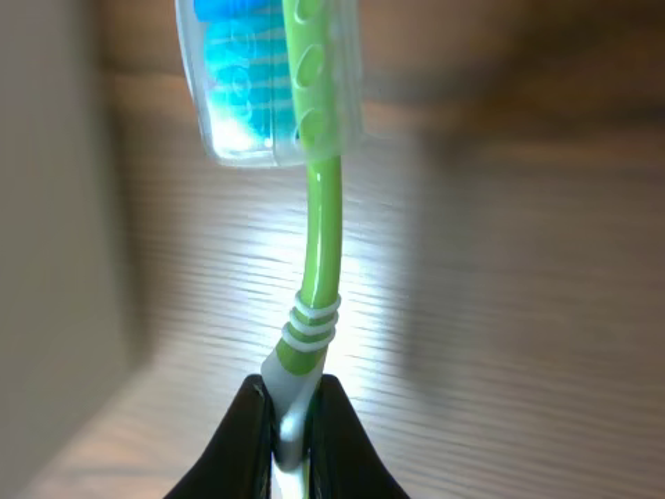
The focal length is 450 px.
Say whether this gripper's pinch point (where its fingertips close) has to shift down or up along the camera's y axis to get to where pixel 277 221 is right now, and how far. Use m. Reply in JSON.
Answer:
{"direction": "up", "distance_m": 0.045}

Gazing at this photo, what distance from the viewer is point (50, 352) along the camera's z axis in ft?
0.522

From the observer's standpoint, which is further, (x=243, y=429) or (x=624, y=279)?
(x=624, y=279)

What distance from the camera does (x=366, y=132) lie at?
146mm

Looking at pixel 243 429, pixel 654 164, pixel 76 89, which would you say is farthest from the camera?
pixel 76 89

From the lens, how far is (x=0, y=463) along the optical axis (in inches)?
5.84

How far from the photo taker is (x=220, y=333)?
0.193 metres

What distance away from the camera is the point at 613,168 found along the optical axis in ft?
0.437

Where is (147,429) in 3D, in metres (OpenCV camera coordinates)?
(-0.099, 0.096, 0.231)

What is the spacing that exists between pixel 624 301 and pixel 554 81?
0.070m

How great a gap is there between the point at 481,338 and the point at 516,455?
0.052m

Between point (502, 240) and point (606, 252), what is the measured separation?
0.029m

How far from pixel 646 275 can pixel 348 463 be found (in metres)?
0.122

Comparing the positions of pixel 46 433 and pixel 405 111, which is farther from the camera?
pixel 46 433

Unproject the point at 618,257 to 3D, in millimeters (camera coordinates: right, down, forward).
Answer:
(84, 2, 142)

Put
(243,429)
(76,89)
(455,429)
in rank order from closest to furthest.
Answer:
(243,429) → (76,89) → (455,429)

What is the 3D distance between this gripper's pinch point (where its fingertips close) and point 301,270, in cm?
8.1

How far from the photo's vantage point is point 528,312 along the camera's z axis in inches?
6.10

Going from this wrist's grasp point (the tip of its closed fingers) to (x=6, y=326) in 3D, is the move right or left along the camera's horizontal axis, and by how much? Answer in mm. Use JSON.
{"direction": "left", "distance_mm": 98}

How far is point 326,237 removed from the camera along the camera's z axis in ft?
0.282

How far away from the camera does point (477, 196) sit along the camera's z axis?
14.5 cm

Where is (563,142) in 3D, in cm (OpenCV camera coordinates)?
(6.5, -3.0, 13.3)

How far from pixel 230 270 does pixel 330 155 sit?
0.109 meters

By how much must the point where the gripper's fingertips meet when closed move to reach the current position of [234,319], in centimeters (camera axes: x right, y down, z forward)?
(-3.2, -0.5, 9.4)

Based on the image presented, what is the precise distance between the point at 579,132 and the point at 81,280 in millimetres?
177

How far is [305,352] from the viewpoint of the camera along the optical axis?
0.091m

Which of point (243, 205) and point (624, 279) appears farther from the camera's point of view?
point (243, 205)
